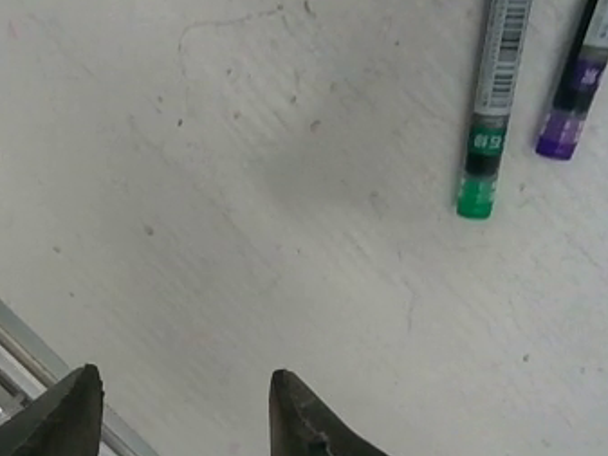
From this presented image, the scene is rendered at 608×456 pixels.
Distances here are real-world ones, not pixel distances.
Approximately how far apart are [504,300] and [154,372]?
0.406 ft

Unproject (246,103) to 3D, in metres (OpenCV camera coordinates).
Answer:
(-0.018, -0.036, 0.214)

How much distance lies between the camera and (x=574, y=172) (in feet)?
0.666

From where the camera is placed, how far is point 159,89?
21.7 cm

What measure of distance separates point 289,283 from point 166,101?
0.227 ft

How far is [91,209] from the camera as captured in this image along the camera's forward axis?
0.236 m

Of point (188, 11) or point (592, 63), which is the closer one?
point (592, 63)

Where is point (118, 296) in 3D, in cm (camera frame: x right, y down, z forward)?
(-6.6, 2.4, 24.6)

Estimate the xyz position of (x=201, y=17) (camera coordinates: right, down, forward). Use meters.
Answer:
(-0.030, -0.060, 0.208)

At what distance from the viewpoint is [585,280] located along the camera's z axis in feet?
0.696

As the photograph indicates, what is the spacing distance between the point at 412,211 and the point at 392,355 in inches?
1.94

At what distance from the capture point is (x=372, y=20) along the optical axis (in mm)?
200

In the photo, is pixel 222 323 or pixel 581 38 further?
pixel 222 323

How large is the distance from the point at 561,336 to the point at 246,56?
0.408 ft

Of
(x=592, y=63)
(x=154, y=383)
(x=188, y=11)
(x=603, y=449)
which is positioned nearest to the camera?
(x=592, y=63)

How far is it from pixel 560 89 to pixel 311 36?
0.066 metres

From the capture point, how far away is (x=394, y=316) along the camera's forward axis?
0.227 metres

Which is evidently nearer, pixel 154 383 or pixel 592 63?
pixel 592 63

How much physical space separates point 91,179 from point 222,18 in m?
0.069

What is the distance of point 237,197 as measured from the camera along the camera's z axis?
22.4cm

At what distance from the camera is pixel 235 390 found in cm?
25.0

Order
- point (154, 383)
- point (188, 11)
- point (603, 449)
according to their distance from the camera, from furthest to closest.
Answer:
1. point (154, 383)
2. point (603, 449)
3. point (188, 11)

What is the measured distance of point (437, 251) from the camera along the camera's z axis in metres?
0.218
